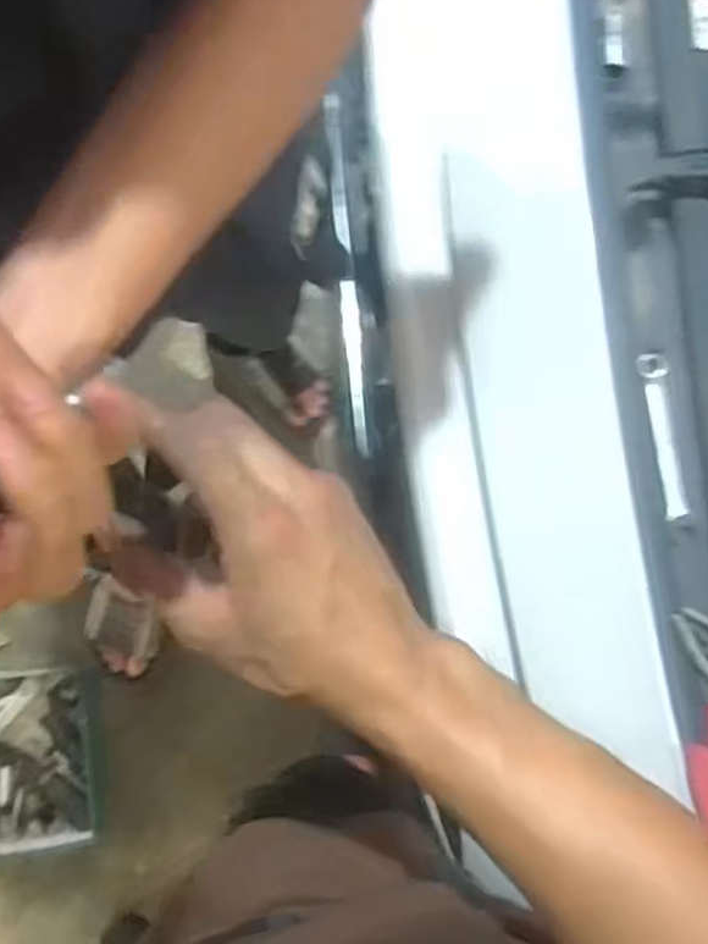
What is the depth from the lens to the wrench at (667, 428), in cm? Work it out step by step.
Opposite edges: (650, 352), (681, 526)
True size across the view ≈ 11.7 cm
Apparent size = √((681 − 650)² + (526 − 352)²) = 177 px
Focal length ≈ 950 px
Distance from the camera = focal length × true size / apparent size = 950 × 11.7 / 177 = 62.8 cm
